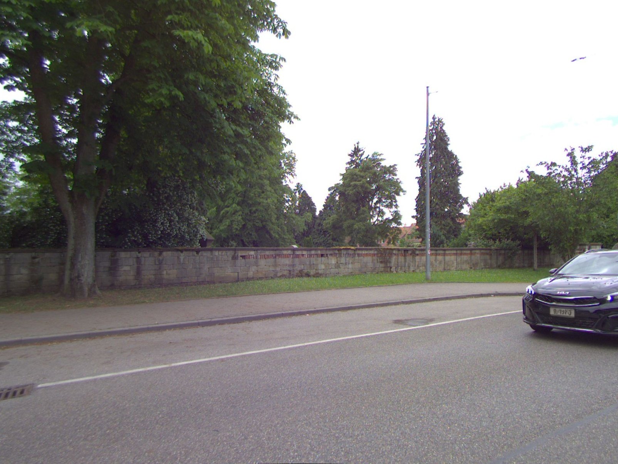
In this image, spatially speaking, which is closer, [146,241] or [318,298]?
[318,298]

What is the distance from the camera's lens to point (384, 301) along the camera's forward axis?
10819 millimetres

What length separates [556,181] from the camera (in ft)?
61.7

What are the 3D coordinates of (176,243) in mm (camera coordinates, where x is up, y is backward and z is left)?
(-428, -14809, 5189)

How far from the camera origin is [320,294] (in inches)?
453

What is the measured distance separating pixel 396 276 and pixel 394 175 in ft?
135

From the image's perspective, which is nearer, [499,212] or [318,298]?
[318,298]

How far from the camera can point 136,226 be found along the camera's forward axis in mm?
13143

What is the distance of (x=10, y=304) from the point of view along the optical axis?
9.02 meters

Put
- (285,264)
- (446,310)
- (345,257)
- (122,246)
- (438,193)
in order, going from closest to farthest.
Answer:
(446,310) < (122,246) < (285,264) < (345,257) < (438,193)

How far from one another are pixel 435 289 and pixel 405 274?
4.54 m

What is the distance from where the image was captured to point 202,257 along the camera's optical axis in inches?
557

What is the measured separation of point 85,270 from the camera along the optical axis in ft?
34.8

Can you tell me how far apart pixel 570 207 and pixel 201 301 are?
17.7 metres

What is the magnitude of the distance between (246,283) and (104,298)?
4598 mm

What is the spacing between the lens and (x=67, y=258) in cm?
1038

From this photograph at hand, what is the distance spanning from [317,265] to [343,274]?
4.01ft

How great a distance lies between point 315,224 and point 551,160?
170ft

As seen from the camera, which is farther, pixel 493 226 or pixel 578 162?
pixel 493 226

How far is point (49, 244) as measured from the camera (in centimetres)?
1223

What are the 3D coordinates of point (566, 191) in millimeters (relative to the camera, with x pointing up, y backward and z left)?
(2011, -19904, -13391)

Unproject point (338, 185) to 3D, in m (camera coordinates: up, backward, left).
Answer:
(5.94, -51.17, -3.99)

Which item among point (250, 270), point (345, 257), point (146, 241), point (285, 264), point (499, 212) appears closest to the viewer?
point (146, 241)
